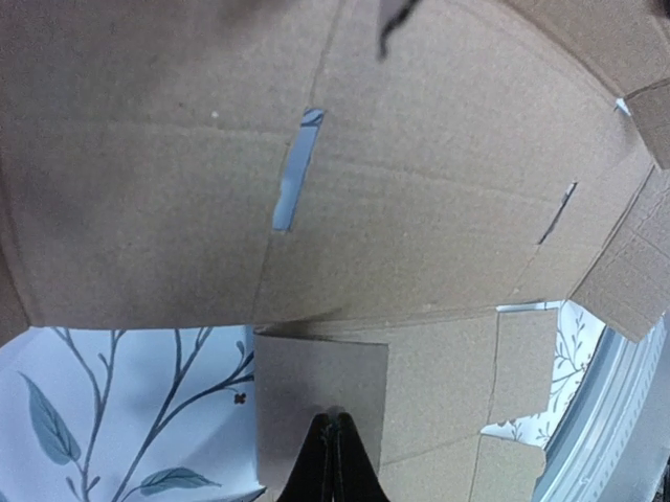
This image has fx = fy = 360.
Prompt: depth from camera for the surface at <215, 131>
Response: 64 millimeters

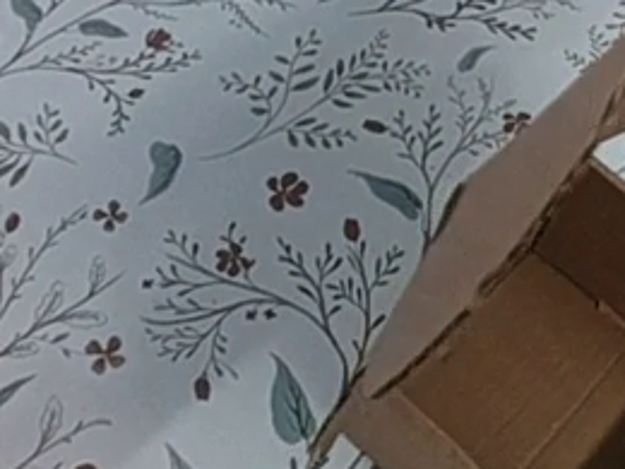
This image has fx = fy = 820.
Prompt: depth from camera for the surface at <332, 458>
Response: 271 millimeters

